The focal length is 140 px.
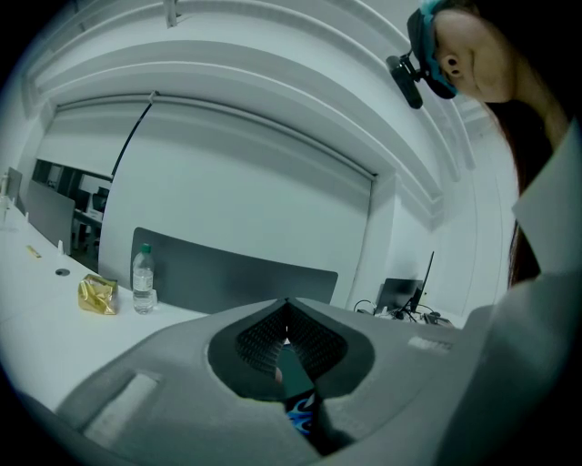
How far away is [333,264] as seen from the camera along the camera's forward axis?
912mm

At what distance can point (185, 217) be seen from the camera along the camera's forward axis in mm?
615

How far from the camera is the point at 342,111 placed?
2.333ft

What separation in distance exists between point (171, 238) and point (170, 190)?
15.79 inches

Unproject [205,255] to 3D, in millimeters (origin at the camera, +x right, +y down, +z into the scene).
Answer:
(-282, 79, 414)

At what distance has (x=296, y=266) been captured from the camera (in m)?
0.52

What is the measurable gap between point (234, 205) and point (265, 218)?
188 millimetres

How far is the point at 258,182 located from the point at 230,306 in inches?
24.64

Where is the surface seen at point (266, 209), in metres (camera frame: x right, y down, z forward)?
(-0.132, -0.122, 0.756)

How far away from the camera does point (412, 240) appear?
1036mm

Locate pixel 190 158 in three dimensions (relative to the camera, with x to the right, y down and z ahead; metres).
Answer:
(-0.550, -0.401, 0.605)

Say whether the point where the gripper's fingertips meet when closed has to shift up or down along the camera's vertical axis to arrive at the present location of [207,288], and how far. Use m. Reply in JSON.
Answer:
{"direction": "down", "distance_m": 0.145}

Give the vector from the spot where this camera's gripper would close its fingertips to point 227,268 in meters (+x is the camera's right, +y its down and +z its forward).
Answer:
(-0.223, 0.075, 0.329)

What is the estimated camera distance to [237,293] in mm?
454

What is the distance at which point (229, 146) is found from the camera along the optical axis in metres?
0.67

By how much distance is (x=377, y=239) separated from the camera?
895 mm

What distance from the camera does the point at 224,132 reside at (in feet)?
2.16

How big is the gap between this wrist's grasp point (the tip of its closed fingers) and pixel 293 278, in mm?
430

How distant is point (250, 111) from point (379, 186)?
1.09m

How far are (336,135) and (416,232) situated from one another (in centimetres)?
115.7

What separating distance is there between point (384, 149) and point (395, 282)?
3.145ft

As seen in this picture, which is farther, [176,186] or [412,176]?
[412,176]

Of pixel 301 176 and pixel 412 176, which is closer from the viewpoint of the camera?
pixel 301 176

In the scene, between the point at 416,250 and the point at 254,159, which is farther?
the point at 416,250

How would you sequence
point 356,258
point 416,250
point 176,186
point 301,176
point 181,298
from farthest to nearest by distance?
1. point 416,250
2. point 356,258
3. point 301,176
4. point 176,186
5. point 181,298

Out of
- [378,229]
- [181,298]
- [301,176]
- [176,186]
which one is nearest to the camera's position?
[181,298]

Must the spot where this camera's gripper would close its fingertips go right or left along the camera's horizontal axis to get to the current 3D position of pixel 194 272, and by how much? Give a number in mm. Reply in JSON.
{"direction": "left", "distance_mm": 336}
